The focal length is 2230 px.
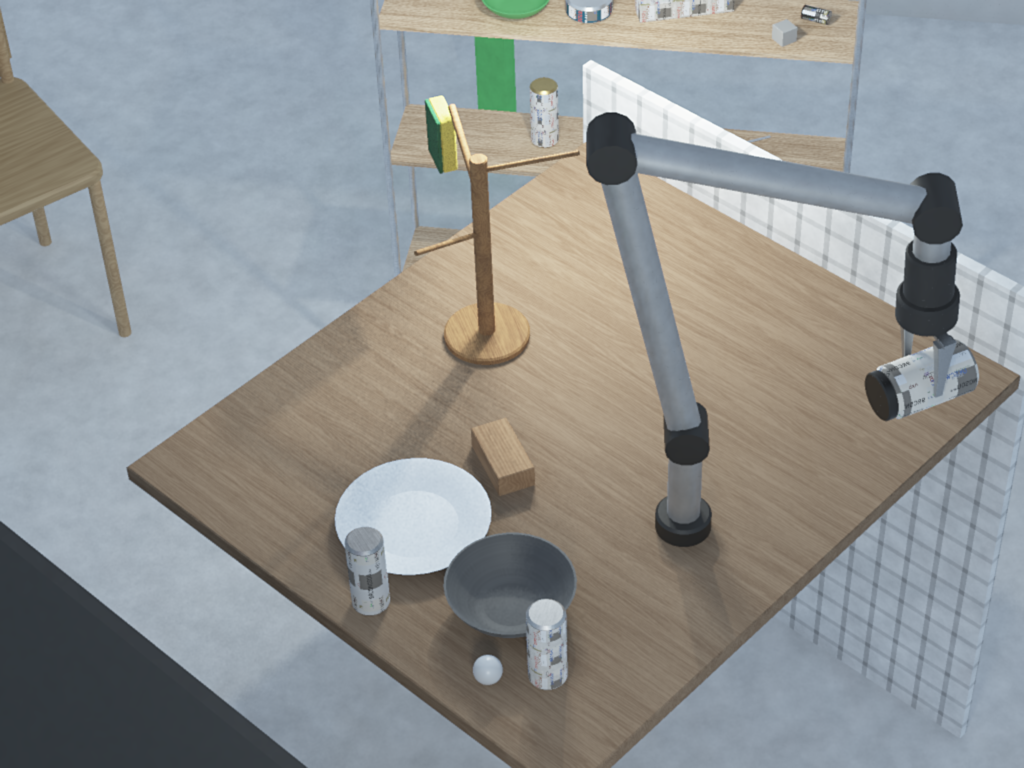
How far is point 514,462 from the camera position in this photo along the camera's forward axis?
3.244 meters

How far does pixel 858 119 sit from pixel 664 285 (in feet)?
8.505

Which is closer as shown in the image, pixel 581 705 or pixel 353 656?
pixel 581 705

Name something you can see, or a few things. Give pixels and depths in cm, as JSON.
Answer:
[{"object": "jar", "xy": [916, 383], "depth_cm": 293.7}, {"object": "can", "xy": [546, 644], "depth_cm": 292.3}]

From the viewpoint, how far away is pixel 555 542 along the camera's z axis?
3.183 meters

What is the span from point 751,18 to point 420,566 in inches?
54.31

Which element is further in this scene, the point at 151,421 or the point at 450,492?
the point at 151,421

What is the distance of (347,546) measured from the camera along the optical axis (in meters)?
3.014

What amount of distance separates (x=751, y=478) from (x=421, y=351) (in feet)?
1.864

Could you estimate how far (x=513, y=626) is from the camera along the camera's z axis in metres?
3.070

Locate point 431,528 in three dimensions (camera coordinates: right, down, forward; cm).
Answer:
(-11.6, 20.8, 320.4)

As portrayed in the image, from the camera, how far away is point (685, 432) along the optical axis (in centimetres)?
301.7

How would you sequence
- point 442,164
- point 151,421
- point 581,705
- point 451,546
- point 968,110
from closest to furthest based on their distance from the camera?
point 581,705
point 451,546
point 442,164
point 151,421
point 968,110

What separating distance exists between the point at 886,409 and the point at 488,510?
606 millimetres

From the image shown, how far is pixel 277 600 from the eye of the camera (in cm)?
431.0

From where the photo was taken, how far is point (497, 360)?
3.440 metres

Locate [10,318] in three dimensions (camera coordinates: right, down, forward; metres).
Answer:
(-1.105, -0.144, 4.910)

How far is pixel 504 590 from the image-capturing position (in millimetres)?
3117
